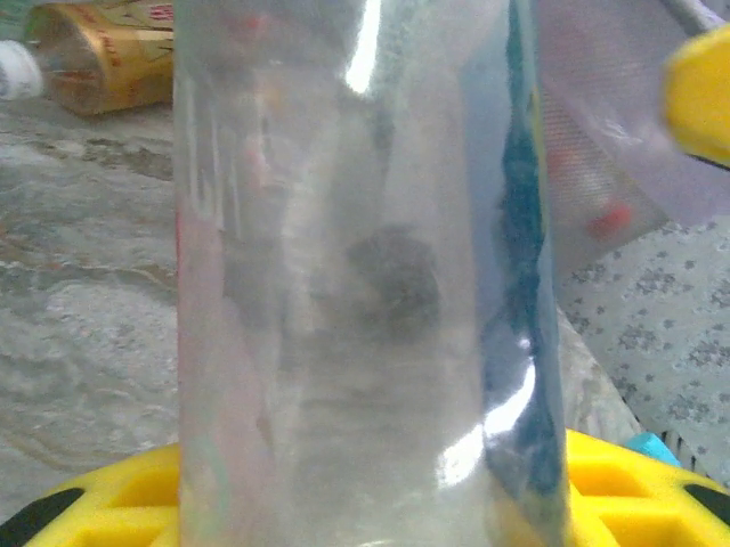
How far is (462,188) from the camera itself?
5.3 cm

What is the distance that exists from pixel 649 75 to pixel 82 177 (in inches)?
13.07

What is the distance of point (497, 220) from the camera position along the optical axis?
0.180ft

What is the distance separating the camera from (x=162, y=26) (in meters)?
0.306

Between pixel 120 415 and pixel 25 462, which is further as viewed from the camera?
pixel 120 415

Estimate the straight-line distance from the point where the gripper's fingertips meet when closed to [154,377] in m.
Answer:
0.200

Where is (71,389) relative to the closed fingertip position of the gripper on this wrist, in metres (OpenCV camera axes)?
(-0.152, 0.023, 0.130)

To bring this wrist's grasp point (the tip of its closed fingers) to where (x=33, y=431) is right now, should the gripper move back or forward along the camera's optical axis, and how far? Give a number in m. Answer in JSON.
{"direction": "forward", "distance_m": 0.113}

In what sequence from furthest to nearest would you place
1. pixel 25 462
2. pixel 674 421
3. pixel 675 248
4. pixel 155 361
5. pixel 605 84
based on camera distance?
pixel 674 421 > pixel 675 248 > pixel 155 361 > pixel 605 84 > pixel 25 462

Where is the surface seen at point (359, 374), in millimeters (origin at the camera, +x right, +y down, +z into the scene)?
(-1, 11, 50)

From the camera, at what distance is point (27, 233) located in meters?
0.248

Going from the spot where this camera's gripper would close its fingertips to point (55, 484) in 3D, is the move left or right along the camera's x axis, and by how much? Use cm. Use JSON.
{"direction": "left", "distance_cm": 14.4}

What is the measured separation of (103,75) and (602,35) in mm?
289

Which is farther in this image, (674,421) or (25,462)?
(674,421)

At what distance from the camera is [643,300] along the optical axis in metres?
0.626

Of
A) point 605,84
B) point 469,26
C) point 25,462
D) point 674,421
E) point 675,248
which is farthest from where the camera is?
point 674,421

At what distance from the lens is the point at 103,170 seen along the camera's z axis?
29.8 centimetres

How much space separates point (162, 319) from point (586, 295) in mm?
606

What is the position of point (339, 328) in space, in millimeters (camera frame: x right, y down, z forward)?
(-3, 6, 50)

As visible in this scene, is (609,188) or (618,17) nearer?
(618,17)

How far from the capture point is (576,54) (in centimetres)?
23.4

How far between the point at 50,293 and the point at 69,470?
0.094 meters

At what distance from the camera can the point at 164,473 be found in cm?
6.9

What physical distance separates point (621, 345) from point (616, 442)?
18.7cm

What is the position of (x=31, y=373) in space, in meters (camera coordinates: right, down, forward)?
(-0.166, 0.048, 0.216)

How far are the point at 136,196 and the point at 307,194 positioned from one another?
0.979ft

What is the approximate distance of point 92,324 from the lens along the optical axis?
0.803 feet
